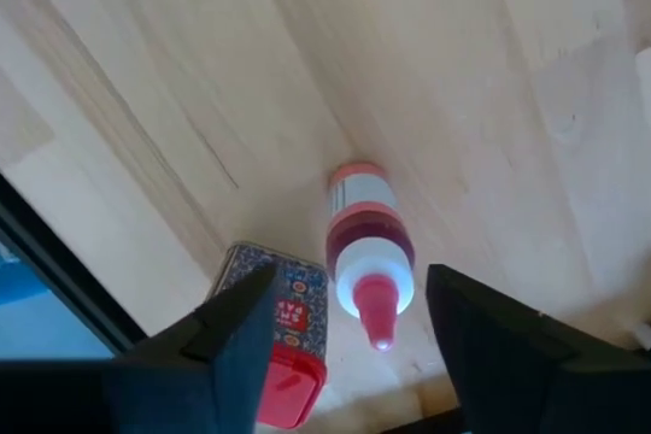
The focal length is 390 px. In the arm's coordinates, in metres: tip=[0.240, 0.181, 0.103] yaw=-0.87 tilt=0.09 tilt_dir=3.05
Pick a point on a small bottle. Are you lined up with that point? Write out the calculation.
Small bottle: pixel (371, 253)
Going straight down, the gripper lands at: (355, 209)
Error right in the image ≈ 0.006 m
Error up in the image ≈ -0.007 m
Image right, in the arm's axes = (cos(yaw), sin(yaw)) = (cos(-0.87), sin(-0.87)) = (0.645, -0.764)
Image up, in the arm's axes = (-sin(yaw), cos(yaw)) = (0.764, 0.645)
Move = error right · image right + error up · image up = 0.006 · (0.645, -0.764) + (-0.007) · (0.764, 0.645) = (-0.001, -0.009) m
Goal = tip + move = (0.240, 0.181) + (-0.001, -0.009) = (0.239, 0.172) m
Length of the move = √((-0.001)² + (-0.009)²) = 0.009 m
Lined up (within 0.02 m)? 0.009 < 0.02, so yes
